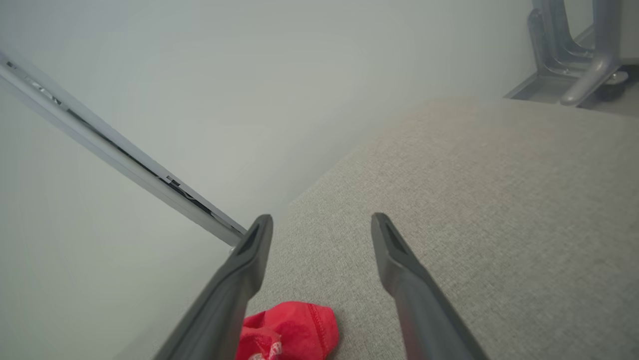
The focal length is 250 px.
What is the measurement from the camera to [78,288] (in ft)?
2.29

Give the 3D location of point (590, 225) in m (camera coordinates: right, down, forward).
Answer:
(0.162, 0.015, 0.139)

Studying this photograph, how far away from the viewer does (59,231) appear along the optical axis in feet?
1.99

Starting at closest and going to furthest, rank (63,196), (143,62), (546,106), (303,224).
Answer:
(546,106) → (303,224) → (143,62) → (63,196)

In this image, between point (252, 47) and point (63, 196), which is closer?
point (252, 47)

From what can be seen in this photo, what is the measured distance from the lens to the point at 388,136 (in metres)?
0.36

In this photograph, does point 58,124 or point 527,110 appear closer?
point 527,110

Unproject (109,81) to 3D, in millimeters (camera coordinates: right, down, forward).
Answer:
(-434, -245, 492)

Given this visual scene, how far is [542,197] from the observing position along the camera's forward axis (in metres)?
0.17

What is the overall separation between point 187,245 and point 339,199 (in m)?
0.58

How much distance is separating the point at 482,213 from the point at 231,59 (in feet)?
1.81

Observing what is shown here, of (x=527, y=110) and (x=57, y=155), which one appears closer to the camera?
(x=527, y=110)

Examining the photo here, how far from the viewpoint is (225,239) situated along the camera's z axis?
73.8 centimetres

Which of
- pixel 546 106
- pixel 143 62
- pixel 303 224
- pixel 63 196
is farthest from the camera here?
pixel 63 196

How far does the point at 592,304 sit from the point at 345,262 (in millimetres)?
165

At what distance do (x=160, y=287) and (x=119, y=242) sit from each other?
19.5 cm

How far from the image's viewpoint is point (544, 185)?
0.566ft

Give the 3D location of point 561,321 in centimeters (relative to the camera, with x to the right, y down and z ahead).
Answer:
(12.5, 6.2, 12.1)

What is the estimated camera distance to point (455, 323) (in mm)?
60

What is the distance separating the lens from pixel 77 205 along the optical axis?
58.9 cm

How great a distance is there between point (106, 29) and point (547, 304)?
2.404 ft

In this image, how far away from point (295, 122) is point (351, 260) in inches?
18.28

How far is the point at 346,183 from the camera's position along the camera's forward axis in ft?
1.10
